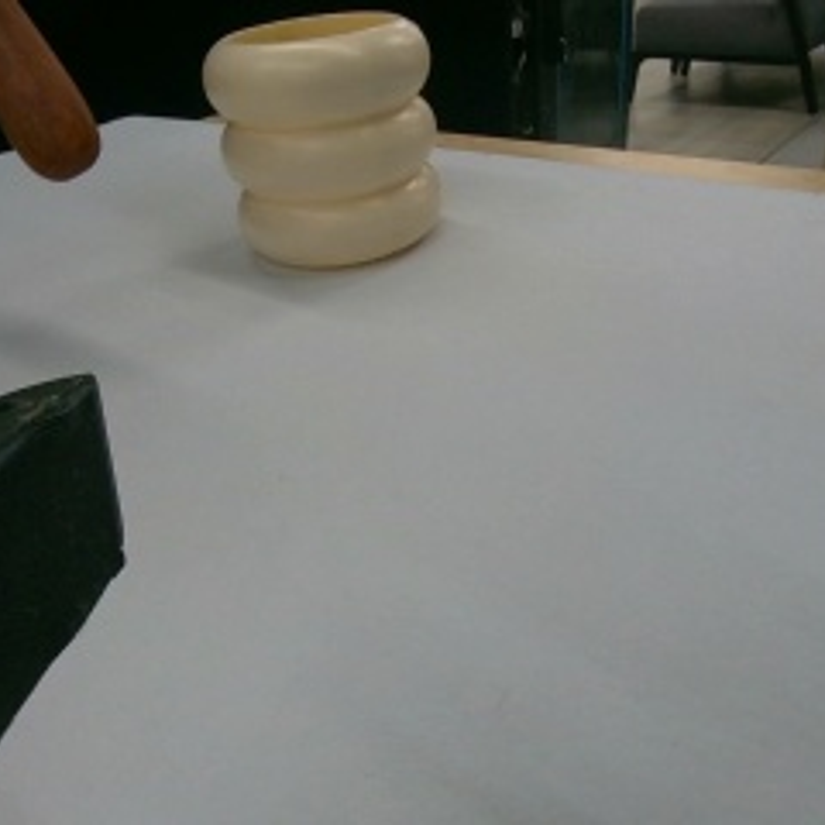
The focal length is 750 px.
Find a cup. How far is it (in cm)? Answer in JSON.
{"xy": [331, 142], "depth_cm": 32.3}
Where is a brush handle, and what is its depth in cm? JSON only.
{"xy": [25, 77], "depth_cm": 25.8}
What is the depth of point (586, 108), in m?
1.83
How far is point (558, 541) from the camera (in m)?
0.20
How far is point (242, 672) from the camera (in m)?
0.17
